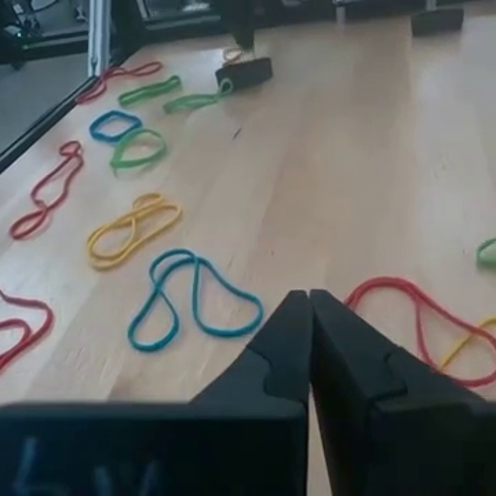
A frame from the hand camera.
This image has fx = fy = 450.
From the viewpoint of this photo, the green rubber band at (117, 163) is 0.386 metres away.
